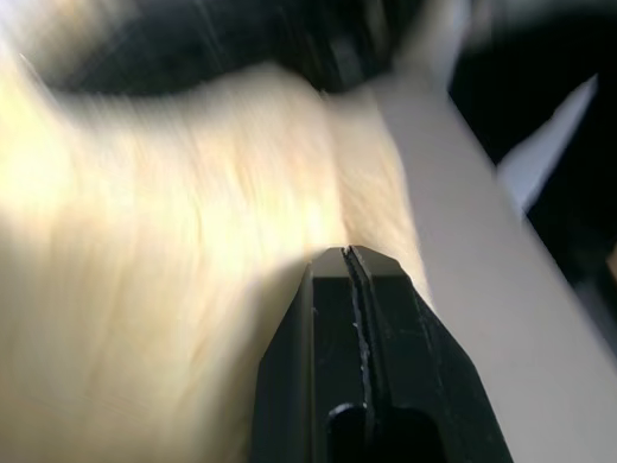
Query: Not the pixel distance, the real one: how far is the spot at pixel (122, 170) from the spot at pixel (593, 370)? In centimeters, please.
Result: About 13.0 centimeters
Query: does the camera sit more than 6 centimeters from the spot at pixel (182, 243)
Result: Yep
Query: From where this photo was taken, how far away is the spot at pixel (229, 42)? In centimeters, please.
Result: About 12.1 centimeters
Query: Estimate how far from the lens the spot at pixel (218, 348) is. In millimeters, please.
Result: About 81 millimeters
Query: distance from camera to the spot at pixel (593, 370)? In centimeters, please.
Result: About 12.7 centimeters
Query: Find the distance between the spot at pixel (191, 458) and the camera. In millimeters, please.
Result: About 71 millimeters
